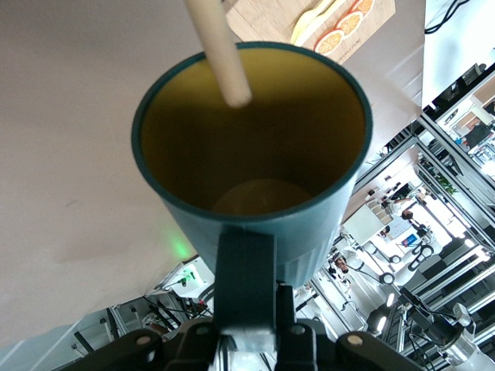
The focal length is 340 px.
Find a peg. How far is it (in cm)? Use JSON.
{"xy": [213, 40], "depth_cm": 10.3}
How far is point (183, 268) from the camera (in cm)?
112.6
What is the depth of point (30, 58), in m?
0.31
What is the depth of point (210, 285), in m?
1.13
